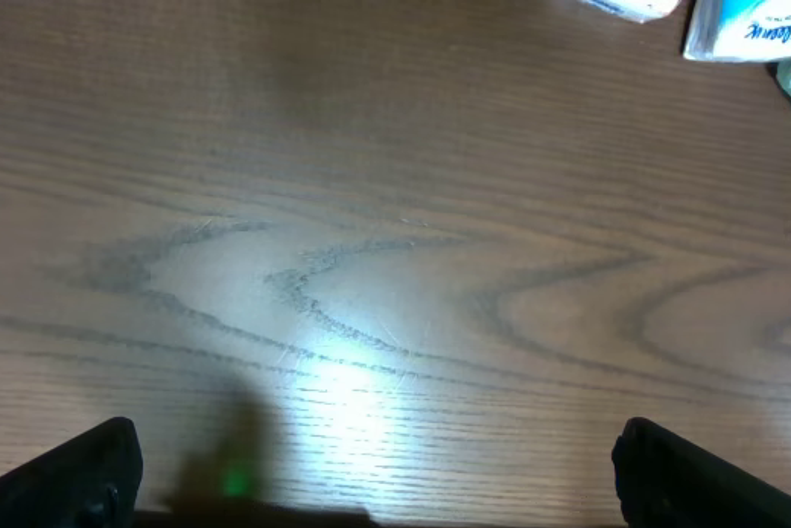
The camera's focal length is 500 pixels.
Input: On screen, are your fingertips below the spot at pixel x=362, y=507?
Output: no
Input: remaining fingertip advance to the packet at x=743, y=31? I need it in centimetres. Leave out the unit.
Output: 18.8
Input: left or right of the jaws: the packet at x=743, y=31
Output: right
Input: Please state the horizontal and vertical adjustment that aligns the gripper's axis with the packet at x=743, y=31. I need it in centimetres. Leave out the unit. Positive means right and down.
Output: (17.5, -7.4)
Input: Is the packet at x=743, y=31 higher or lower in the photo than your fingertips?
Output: higher
